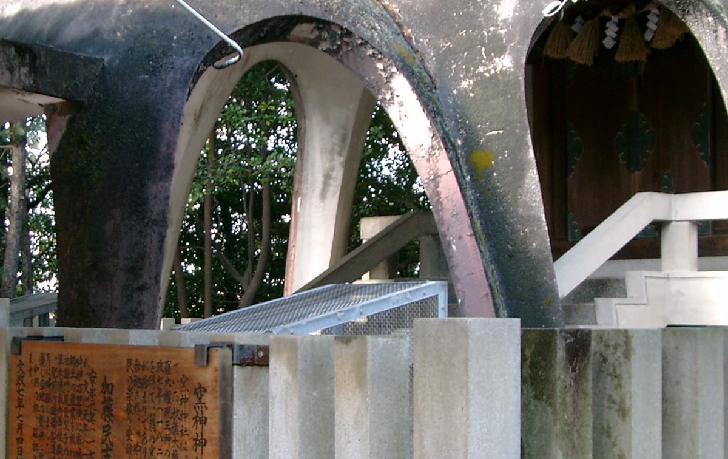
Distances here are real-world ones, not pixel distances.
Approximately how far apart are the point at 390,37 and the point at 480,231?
61.2 inches

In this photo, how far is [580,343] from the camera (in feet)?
11.7

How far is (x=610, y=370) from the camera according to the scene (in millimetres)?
3671

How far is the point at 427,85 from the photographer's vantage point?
7.62 meters

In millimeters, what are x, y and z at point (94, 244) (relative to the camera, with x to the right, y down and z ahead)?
(-1443, 82, 5825)

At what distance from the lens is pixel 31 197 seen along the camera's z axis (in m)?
21.4

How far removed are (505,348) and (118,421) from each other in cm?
183

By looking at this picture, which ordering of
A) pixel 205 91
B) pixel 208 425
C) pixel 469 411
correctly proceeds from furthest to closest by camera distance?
pixel 205 91
pixel 208 425
pixel 469 411

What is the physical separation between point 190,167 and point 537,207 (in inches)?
121

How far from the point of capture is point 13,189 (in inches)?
677

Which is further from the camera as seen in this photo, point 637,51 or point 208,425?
point 637,51

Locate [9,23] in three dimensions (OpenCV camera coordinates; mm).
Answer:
(-2201, -1277, 6750)

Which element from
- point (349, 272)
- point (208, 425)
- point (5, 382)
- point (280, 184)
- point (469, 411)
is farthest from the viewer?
point (280, 184)

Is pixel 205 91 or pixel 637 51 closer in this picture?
pixel 205 91

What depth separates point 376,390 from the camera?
3456mm

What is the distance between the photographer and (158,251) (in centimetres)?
590

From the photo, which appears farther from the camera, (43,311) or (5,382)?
(43,311)

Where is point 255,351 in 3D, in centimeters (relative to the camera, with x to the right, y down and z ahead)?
(-39, 44, 394)

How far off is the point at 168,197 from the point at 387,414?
9.24 feet

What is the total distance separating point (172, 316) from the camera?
21.9 metres

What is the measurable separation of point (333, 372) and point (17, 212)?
14297 millimetres

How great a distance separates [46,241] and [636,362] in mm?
20498

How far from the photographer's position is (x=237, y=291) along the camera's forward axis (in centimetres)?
2199
